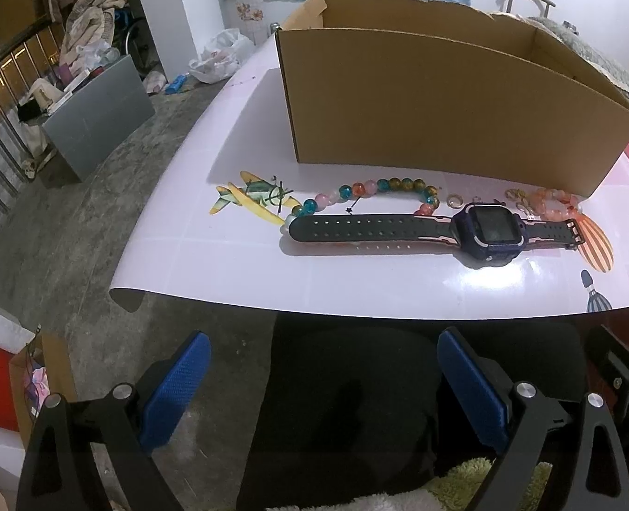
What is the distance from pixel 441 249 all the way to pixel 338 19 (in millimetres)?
298

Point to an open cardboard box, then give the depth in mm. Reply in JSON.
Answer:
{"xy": [439, 115], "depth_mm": 159}

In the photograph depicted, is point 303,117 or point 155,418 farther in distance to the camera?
point 303,117

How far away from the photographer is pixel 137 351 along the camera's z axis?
61.5cm

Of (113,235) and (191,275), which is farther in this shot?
(113,235)

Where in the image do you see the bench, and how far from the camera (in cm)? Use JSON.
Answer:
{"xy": [230, 256], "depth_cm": 18.3}

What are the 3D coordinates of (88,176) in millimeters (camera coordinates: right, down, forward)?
(-1095, -377, 1016)

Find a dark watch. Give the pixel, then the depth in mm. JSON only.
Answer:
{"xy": [490, 232], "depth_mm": 157}

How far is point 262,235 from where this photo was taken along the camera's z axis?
0.188 metres

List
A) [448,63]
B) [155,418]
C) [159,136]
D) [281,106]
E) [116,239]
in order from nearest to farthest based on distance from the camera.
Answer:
1. [155,418]
2. [448,63]
3. [281,106]
4. [116,239]
5. [159,136]

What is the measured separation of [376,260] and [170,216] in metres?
0.160

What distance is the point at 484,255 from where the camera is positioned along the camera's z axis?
0.511 ft

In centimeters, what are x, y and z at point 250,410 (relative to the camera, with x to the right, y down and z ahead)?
(-14.2, 33.9, 55.0)

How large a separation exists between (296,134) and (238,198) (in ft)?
0.210

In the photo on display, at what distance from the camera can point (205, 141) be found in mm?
251

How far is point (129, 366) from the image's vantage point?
0.595 metres

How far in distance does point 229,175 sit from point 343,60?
12.8 cm

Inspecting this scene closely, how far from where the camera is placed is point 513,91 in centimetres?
12.5

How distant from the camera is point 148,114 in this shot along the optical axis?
1183 mm

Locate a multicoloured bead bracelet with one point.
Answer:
(369, 191)

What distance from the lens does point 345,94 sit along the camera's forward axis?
160 millimetres
